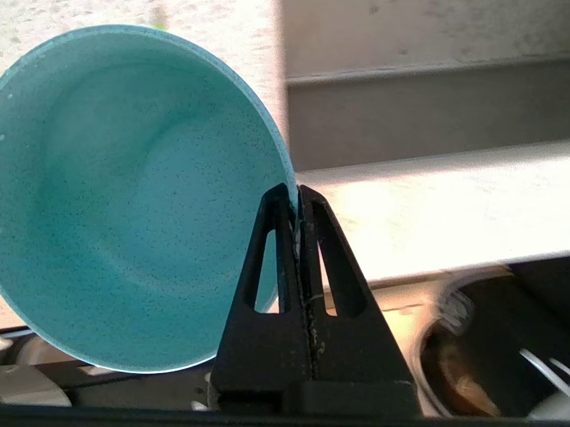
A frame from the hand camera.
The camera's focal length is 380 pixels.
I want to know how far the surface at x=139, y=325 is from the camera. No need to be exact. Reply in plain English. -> Measured from the camera, the surface at x=139, y=325 is 6 inches away.
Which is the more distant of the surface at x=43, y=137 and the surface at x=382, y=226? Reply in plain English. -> Checking the surface at x=43, y=137 against the surface at x=382, y=226, the farther from the camera turns out to be the surface at x=382, y=226.
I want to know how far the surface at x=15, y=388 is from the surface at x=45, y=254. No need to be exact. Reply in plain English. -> distance from the surface at x=15, y=388 to the surface at x=45, y=254 is roughly 11 inches
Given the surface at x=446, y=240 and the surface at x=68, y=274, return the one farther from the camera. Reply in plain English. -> Between the surface at x=446, y=240 and the surface at x=68, y=274, the one lying at greater depth is the surface at x=446, y=240.
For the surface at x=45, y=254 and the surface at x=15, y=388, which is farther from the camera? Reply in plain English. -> Of the surface at x=45, y=254 and the surface at x=15, y=388, the more remote from the camera is the surface at x=15, y=388.
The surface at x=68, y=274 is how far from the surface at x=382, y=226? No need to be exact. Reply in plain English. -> The real-world distance between the surface at x=382, y=226 and the surface at x=68, y=274 is approximately 9 inches.
